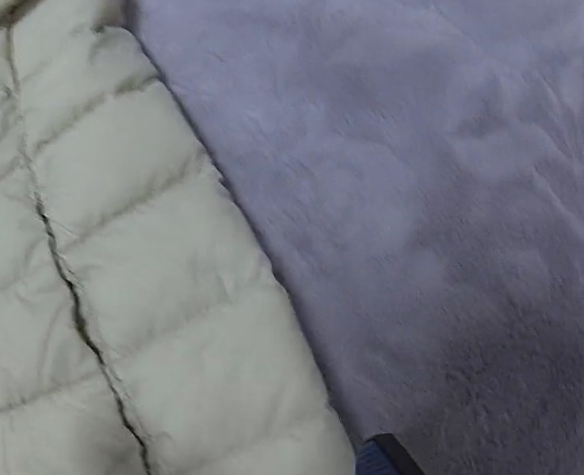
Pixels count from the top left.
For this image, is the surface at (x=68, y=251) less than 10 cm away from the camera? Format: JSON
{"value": false}
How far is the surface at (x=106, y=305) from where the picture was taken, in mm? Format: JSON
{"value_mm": 142}
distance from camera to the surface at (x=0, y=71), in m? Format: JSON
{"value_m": 0.166}
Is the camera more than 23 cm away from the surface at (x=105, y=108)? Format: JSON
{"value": false}
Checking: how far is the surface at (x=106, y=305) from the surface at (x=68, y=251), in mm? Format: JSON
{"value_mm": 23}
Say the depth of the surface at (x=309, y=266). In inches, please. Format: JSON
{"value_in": 6.2}
